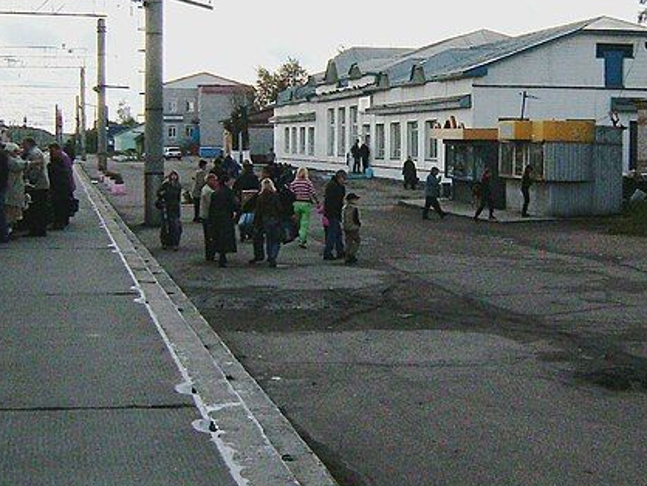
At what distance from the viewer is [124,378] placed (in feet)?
29.2

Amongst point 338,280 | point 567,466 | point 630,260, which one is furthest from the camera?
point 630,260

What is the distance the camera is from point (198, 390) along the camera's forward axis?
852cm

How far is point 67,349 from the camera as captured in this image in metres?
10.1

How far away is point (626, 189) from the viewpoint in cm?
3457

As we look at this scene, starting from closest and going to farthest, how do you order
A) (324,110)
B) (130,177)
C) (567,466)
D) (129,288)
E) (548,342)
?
(567,466), (548,342), (129,288), (130,177), (324,110)

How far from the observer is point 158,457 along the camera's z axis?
6680 millimetres

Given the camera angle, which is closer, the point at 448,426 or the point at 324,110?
the point at 448,426

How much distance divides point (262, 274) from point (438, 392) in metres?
8.76

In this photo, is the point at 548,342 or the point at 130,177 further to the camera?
the point at 130,177

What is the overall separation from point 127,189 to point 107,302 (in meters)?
31.7

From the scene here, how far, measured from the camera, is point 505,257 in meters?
21.6

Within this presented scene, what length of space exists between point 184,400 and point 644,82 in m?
39.4

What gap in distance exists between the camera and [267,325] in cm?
1290

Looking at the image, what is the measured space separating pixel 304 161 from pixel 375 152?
17.7 m

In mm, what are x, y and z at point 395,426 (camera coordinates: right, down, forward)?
(507, 1282, 8109)

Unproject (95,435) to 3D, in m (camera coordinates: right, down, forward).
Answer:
(-1.39, 1.17, 7.16)

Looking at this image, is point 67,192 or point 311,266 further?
point 67,192

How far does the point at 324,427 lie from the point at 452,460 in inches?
48.3

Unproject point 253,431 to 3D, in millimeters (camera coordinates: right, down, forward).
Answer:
(-440, 1179, 7324)

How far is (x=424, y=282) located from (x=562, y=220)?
48.9ft

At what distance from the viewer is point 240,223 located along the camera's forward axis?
21.5 m

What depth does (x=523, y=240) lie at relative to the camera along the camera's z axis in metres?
25.8
